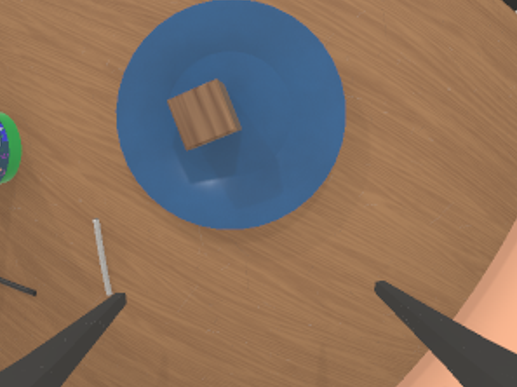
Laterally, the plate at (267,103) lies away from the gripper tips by 1 cm right.
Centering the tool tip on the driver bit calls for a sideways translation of 11 cm left.
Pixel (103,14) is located 21 cm from the end effector's fingertips.
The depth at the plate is 20 cm.
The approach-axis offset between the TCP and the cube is 5 cm.
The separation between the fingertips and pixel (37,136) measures 20 cm.
